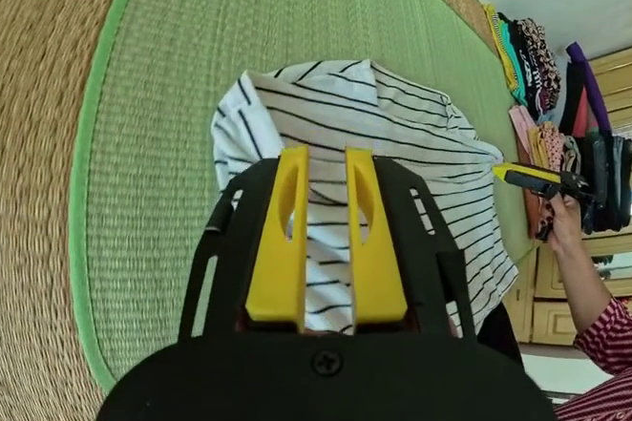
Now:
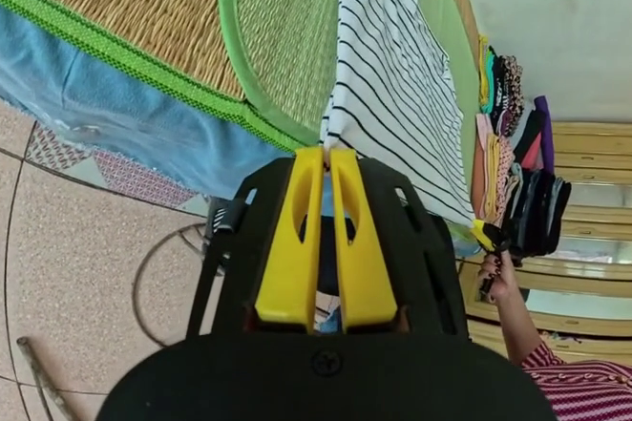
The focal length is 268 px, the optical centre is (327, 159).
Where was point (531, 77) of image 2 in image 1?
[556, 27]
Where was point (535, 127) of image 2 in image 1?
[577, 82]
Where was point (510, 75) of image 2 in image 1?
[533, 43]
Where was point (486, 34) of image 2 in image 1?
[490, 2]
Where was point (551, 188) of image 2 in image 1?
[612, 153]
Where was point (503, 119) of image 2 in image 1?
[541, 98]
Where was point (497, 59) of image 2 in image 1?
[513, 26]
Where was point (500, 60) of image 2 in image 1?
[516, 27]
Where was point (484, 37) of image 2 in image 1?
[489, 6]
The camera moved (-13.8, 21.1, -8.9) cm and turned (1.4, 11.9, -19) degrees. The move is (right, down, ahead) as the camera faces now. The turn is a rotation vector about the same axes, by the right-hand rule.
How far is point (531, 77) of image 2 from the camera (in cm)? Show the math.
In image 1: (556, 27)
Lens distortion: too large to triangulate
Depth: about 120.7 cm
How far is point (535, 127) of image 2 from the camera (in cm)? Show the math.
In image 1: (577, 82)
Lens distortion: too large to triangulate
Depth: about 119.7 cm
